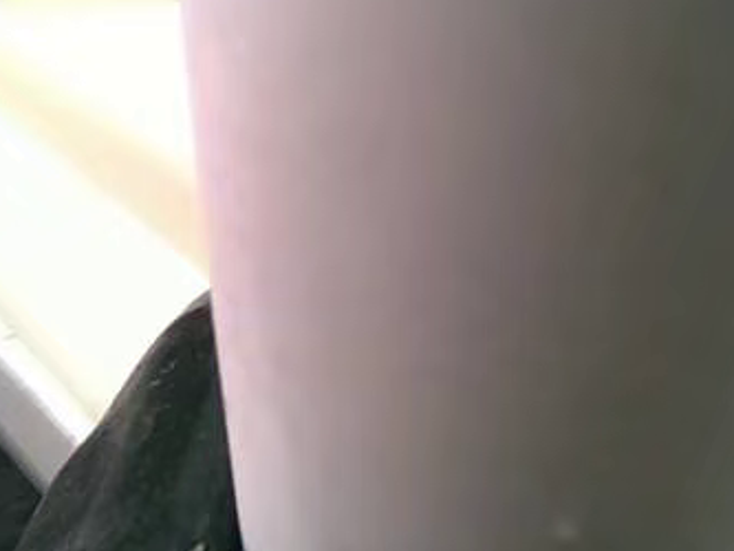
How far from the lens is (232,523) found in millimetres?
60

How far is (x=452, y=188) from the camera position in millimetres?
47

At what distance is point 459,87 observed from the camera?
44mm

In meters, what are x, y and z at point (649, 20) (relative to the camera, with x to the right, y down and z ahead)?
(0.013, -0.012, 0.040)

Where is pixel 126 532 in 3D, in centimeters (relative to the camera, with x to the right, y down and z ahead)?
(-1.5, 1.6, 5.9)

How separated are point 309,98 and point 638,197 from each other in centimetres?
1.8

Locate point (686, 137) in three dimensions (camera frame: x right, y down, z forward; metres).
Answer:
(0.016, -0.007, 0.043)

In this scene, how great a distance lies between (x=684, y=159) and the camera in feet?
0.142

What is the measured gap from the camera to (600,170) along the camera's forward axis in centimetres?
4.4

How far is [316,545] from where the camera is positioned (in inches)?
2.23

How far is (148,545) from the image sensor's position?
0.190ft

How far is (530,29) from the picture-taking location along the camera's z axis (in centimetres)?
4.1

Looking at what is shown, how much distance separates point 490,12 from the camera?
4.1 centimetres
